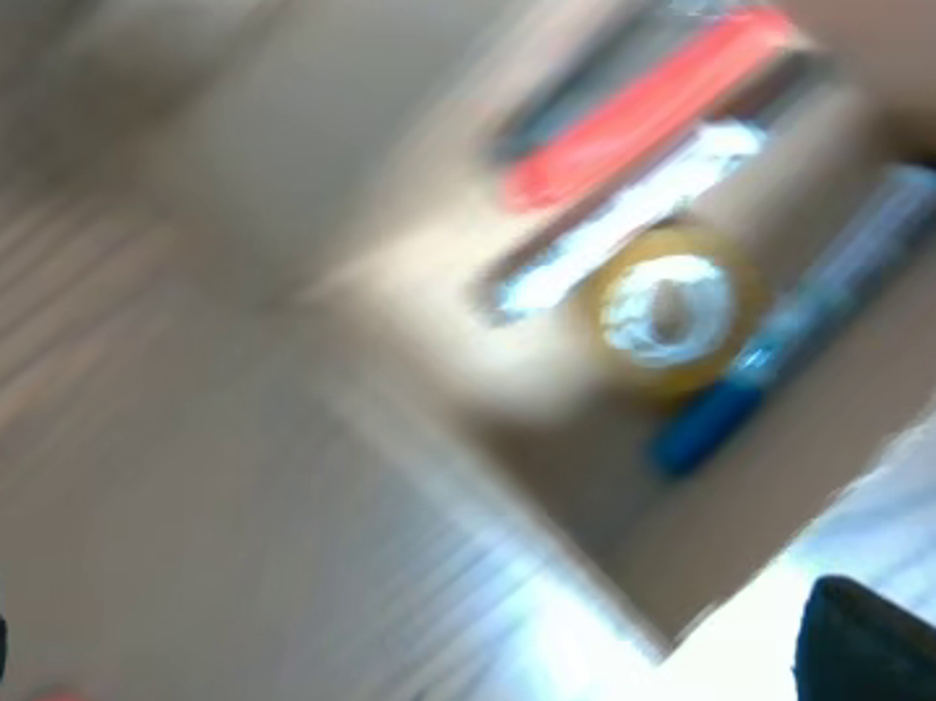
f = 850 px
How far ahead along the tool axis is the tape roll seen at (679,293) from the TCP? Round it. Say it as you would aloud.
Eight inches.
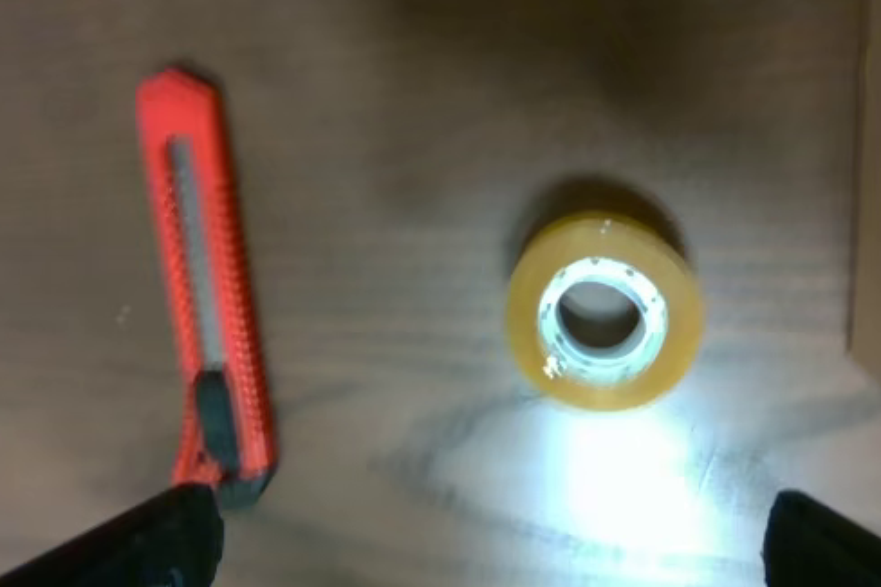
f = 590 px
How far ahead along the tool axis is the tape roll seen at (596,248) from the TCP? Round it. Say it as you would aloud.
Three inches.
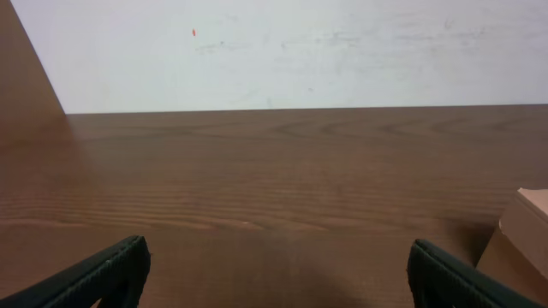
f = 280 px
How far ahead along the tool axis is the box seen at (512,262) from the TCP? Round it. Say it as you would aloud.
Four inches.
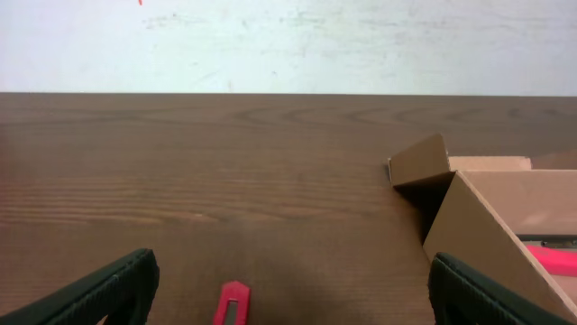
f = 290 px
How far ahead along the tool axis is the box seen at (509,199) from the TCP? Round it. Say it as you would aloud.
Six inches.
